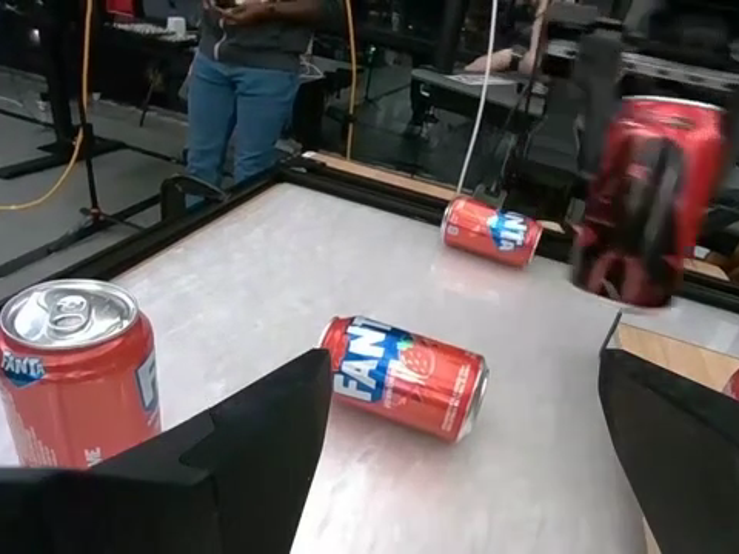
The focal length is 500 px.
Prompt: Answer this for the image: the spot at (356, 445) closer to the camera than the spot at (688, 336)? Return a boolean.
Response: true

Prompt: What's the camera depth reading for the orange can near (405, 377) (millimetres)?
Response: 346 mm

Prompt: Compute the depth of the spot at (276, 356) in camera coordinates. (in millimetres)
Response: 426 mm

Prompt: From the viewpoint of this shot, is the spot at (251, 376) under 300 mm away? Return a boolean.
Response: false

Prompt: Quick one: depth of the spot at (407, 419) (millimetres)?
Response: 352 mm

